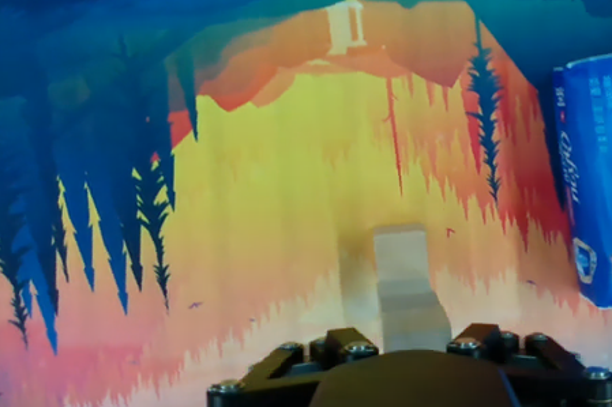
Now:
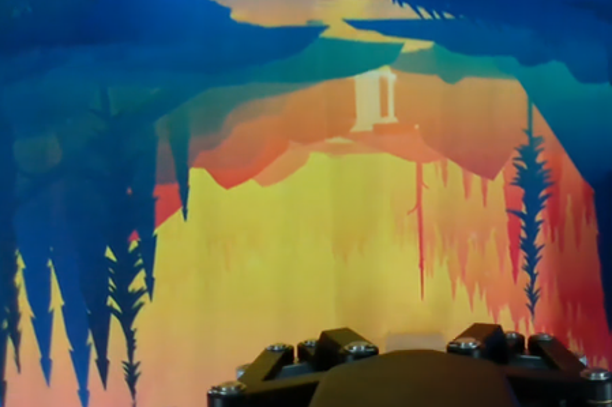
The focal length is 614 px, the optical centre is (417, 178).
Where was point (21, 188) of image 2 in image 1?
[57, 124]
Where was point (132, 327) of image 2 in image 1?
[160, 235]
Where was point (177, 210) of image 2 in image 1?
[189, 132]
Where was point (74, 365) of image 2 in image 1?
[113, 272]
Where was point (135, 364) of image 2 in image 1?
[164, 267]
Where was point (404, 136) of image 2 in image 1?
[373, 56]
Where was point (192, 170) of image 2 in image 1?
[199, 98]
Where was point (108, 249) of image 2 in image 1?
[134, 170]
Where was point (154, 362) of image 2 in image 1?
[180, 264]
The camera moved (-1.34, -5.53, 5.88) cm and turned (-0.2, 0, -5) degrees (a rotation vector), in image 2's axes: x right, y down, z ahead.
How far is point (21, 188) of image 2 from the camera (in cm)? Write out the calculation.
In image 1: (57, 124)
Lens distortion: small
Without the rotation = (57, 124) rotated by (0.2, 0, 5) degrees = (63, 91)
Parallax in y = 91 − 188 = -97 px
Pixels from centre = 91 − 178 = -87 px
Depth = (focal length × move down − pixels from centre × move ahead) ÷ parallax = (614 × (-5.53) − (-87) × 5.88) ÷ (-97) = (-3395.42 − (-511.56)) ÷ (-97) = -2883.86 ÷ (-97) = 29.7 cm
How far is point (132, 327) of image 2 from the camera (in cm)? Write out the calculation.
In image 1: (160, 235)
Lens distortion: small
Without the rotation = (160, 235) rotated by (0.2, 0, 5) degrees = (156, 210)
Parallax in y = 210 − 327 = -117 px
Pixels from centre = 210 − 178 = 32 px
Depth = (focal length × move down − pixels from centre × move ahead) ÷ parallax = (614 × (-5.53) − 32 × 5.88) ÷ (-117) = (-3395.42 − 188.16) ÷ (-117) = -3583.58 ÷ (-117) = 30.6 cm
